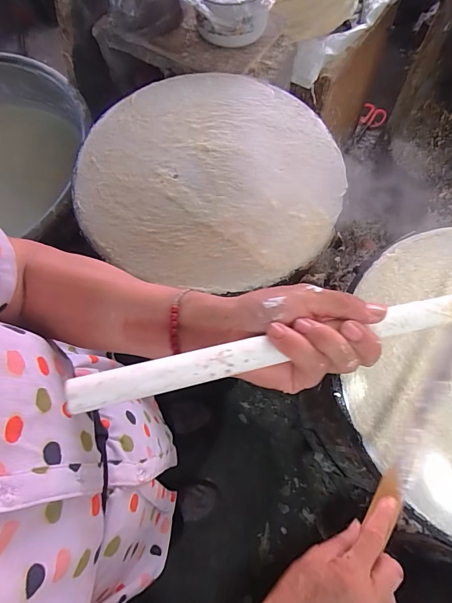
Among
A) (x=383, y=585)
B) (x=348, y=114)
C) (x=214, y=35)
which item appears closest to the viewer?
(x=383, y=585)

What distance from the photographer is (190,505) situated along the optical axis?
111.2 cm

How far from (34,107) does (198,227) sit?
2.254 ft

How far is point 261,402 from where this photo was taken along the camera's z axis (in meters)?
1.029

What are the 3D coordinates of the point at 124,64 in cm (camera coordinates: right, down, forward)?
(-21.2, -50.1, 77.4)

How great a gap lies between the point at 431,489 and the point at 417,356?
0.142m

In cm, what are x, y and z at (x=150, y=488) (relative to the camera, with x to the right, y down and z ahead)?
(-7.8, 19.5, 40.7)

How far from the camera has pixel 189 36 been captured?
70.0 cm

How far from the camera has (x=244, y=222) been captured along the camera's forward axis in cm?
49.7

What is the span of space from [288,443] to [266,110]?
36.80 inches

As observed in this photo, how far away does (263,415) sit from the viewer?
1.026 m

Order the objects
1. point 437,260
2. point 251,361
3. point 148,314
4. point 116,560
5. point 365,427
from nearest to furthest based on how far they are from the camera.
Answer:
point 251,361, point 148,314, point 116,560, point 365,427, point 437,260

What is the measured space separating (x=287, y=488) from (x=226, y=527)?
21.0cm

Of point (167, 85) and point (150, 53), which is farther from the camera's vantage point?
point (150, 53)

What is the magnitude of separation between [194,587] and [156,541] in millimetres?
764

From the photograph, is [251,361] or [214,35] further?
[214,35]

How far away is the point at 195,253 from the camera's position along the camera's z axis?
49.1 centimetres

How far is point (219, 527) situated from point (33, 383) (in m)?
1.071

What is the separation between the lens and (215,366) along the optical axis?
9.13 inches

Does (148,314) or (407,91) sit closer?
(148,314)

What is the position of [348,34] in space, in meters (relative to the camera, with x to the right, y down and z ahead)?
(0.279, -0.610, 0.813)

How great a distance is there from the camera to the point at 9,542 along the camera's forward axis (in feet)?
0.713

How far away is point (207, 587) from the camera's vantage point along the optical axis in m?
1.069
